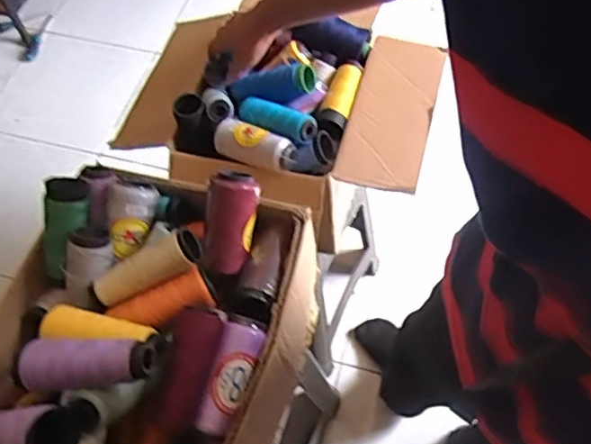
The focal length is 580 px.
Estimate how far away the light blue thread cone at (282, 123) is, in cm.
76.5
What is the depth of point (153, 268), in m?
0.575
